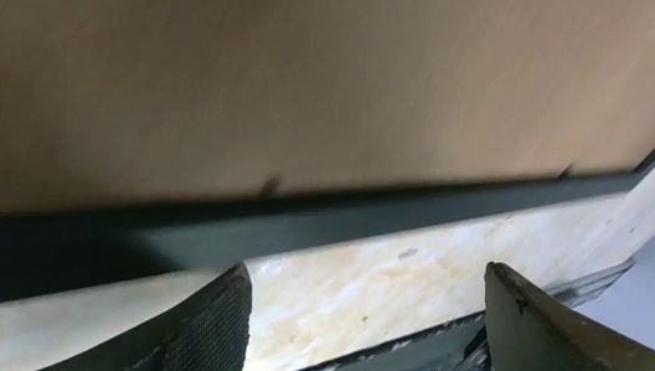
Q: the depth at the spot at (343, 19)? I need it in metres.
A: Approximately 0.107 metres.
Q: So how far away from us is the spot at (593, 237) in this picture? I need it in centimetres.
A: 40.3 centimetres from the camera.
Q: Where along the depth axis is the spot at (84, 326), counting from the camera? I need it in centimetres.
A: I'd estimate 13.2 centimetres.
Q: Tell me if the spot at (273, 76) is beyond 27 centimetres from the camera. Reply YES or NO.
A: NO.
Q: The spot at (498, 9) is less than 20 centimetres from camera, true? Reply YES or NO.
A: YES.
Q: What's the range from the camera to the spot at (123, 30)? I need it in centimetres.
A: The spot at (123, 30) sits about 8.5 centimetres away.
